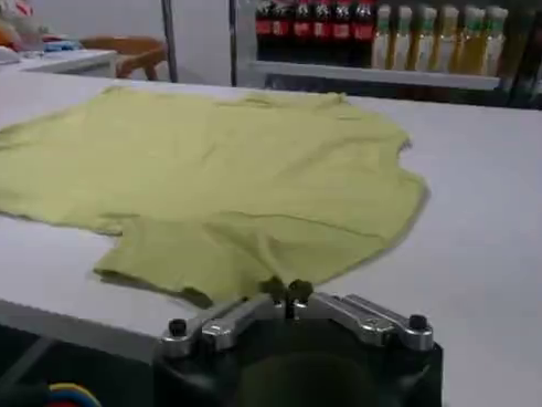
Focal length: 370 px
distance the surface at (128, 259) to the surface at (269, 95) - 0.475 metres
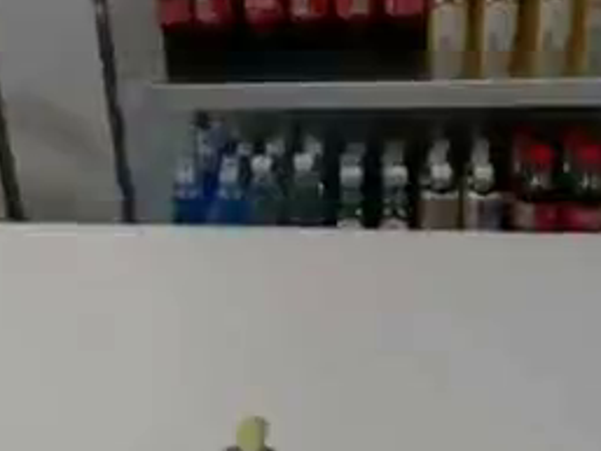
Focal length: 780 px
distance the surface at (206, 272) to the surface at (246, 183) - 0.868 metres
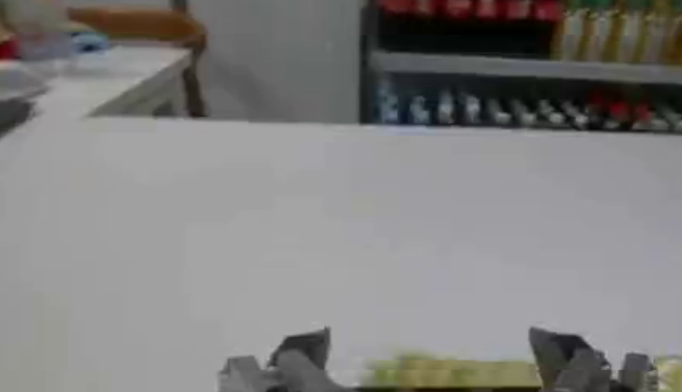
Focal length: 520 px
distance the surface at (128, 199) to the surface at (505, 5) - 1.062 metres
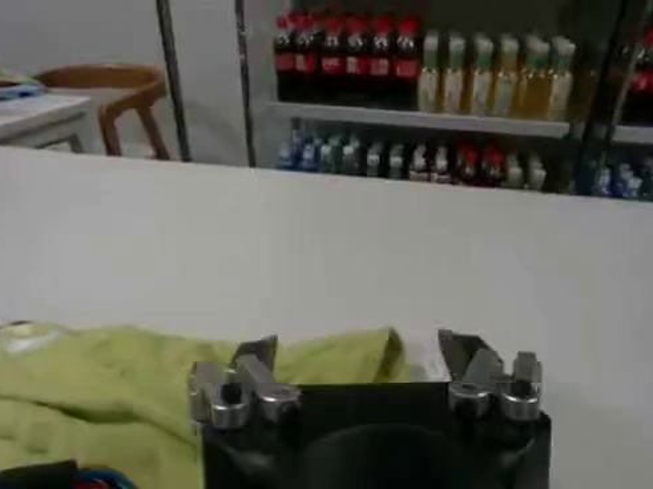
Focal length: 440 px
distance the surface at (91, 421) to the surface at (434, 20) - 1.535 metres
